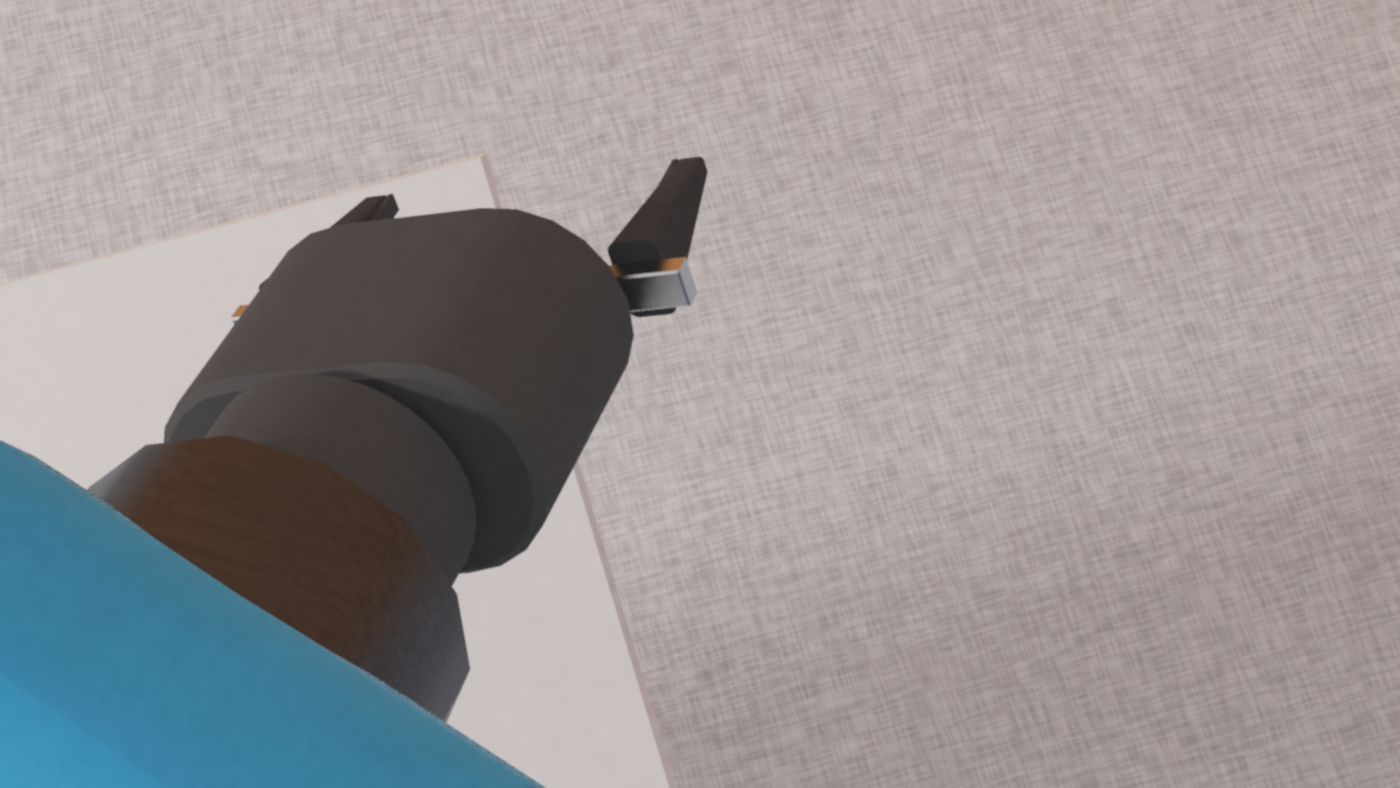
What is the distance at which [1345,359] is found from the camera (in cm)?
157.5

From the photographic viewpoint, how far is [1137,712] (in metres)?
1.502

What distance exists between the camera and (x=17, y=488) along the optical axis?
1.585 ft

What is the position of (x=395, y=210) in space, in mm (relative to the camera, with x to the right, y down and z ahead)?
(-71, -43, 677)

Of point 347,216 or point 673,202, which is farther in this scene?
point 347,216

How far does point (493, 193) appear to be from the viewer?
2.707 feet

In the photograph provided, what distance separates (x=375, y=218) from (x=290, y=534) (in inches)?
6.94

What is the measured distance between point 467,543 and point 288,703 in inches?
4.27

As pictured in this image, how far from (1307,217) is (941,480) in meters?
0.257

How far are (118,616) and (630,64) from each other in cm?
120.8

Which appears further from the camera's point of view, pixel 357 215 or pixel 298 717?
pixel 357 215

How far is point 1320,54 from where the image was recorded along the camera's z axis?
164.6cm

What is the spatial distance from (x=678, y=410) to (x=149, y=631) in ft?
3.638

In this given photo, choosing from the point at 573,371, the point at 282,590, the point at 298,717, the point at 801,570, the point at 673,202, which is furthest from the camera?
the point at 801,570

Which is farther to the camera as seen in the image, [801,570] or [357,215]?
[801,570]

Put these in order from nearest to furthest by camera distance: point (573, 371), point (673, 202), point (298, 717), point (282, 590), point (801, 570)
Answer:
point (298, 717), point (282, 590), point (573, 371), point (673, 202), point (801, 570)

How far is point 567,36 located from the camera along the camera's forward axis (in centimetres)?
165.6

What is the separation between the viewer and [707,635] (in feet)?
4.987

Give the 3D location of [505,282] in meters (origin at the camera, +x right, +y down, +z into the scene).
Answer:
(-0.039, -0.022, 0.580)

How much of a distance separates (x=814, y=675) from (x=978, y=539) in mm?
115

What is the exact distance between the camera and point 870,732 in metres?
1.499

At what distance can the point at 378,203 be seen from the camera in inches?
26.51

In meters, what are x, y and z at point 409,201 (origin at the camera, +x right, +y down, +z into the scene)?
(-0.082, -0.054, 0.824)
